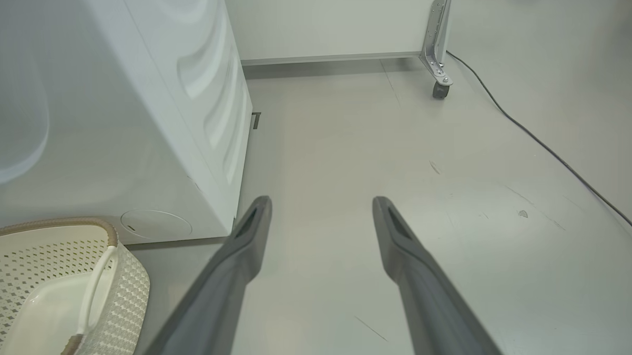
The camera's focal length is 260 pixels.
Prompt: Estimate, in the real 3D scene, the distance from the point at column 572, row 167 to the metal leg @ column 439, row 88. In mm, please. Format: JSON
Response: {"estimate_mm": 402}

Prompt: Along the viewing direction, how far away is the point at column 574, row 143? In mm, please. Format: JSON
Response: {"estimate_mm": 673}

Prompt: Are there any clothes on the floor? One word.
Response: No

Prompt: Is the point at column 180, row 154 at a shallower depth than the point at column 479, row 230? Format: JSON
Response: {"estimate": true}

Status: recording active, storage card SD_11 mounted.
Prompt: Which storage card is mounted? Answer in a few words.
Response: SD_11

Prompt: Give the depth of the metal leg @ column 439, row 88 relative to the camera. In mm, please. Format: JSON
Response: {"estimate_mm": 816}

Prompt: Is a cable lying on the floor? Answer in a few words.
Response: Yes, a dark cable.

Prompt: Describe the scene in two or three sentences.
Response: Two grey gripper fingers reach out over a shiny, pale grey floor. On the left are a white appliance and a cream basket with small holes and a handle. Toward the back, a white panel stands near a metal leg with a black caster, and a dark cable runs off to the right.

